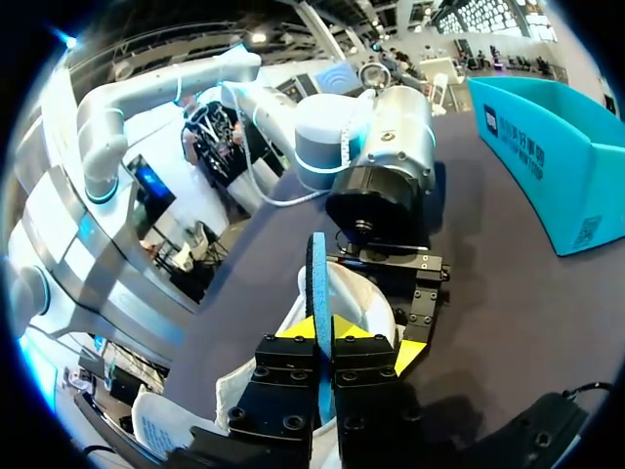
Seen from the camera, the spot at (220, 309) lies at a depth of 35 centimeters.
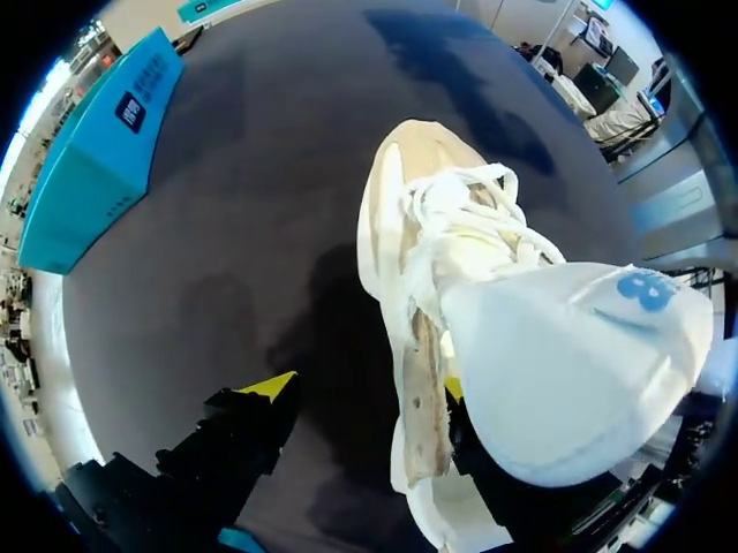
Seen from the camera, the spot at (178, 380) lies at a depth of 16 centimeters.
